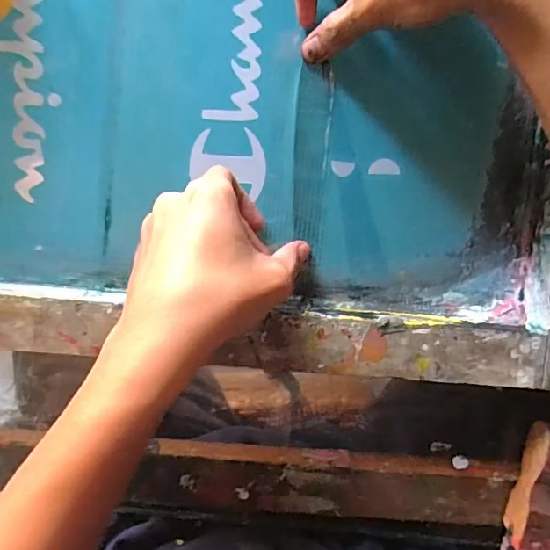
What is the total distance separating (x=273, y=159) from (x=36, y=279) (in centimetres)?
18.2

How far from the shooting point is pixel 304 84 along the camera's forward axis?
1.072 ft

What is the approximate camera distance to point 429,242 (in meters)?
0.335

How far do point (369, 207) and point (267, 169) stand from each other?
74mm

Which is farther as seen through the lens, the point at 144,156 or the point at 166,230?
the point at 144,156

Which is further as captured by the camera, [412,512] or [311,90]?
[412,512]

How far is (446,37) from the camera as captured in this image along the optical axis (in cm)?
31.7

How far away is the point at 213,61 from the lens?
325 millimetres

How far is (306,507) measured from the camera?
0.359 m

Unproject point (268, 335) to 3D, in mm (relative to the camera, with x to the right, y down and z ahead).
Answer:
(-4, 37, 304)

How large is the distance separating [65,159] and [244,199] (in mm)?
125

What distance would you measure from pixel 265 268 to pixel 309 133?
113mm

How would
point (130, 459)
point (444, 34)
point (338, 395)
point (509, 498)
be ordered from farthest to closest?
point (338, 395)
point (509, 498)
point (444, 34)
point (130, 459)

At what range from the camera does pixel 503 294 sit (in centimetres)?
33.8

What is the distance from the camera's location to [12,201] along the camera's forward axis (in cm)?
33.2

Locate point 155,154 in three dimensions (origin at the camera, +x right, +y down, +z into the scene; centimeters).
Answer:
(-8.1, -8.2, 33.3)

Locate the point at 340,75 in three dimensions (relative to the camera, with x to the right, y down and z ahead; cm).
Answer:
(4.3, -13.1, 32.4)

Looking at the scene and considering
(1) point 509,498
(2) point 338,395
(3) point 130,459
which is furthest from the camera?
(2) point 338,395

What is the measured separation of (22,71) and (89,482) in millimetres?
265

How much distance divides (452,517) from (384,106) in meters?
0.298

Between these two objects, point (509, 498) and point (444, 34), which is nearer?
point (444, 34)

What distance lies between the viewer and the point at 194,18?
0.322m

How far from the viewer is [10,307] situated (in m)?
0.299
